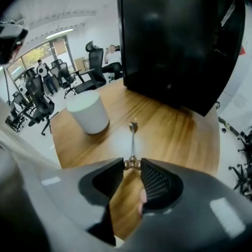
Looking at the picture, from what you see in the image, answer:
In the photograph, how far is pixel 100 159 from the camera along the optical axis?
16.5 cm

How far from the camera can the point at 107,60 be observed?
5.510 feet

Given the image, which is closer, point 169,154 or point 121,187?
point 121,187

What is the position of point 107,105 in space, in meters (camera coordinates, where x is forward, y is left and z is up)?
(0.281, 0.071, 0.077)

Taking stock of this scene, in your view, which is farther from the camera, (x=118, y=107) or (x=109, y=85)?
(x=109, y=85)

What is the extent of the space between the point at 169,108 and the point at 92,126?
263mm

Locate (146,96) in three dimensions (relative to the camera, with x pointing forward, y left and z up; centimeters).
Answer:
(30.3, -8.9, 13.2)

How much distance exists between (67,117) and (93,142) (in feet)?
0.60

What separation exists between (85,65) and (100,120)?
16.374 feet

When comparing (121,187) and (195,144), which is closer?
(121,187)

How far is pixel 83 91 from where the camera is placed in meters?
1.09

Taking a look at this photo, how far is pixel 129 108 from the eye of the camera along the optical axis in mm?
262

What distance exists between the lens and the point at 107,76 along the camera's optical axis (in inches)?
94.58

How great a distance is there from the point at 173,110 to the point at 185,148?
0.481 feet

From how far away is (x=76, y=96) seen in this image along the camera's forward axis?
17.2 centimetres

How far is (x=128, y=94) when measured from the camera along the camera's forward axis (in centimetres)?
32.2

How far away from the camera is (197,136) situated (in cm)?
16.6
